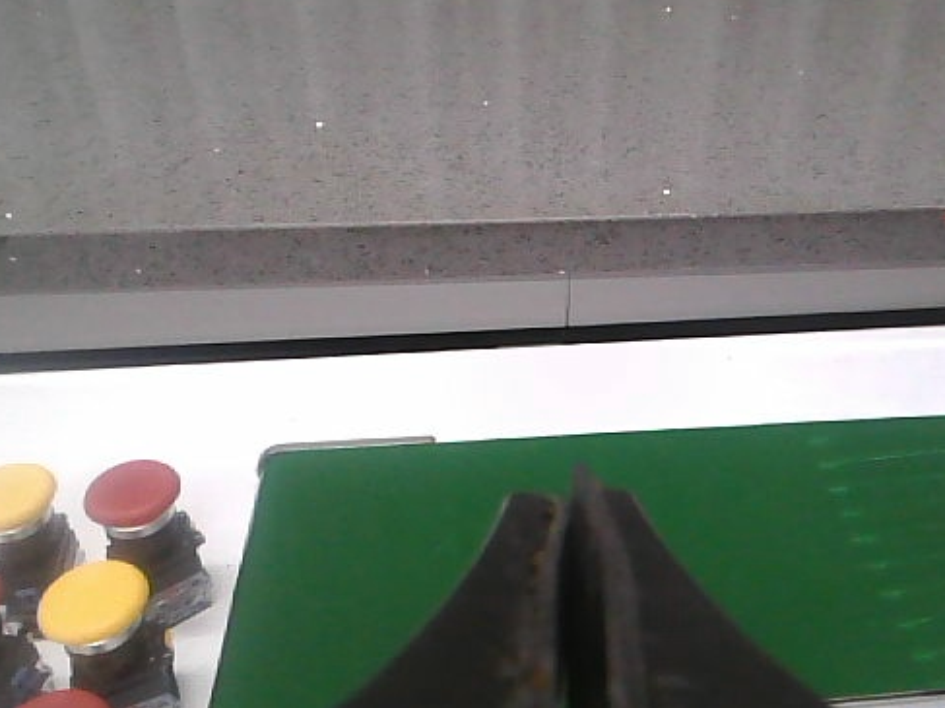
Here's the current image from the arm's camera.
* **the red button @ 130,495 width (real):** 4 centimeters
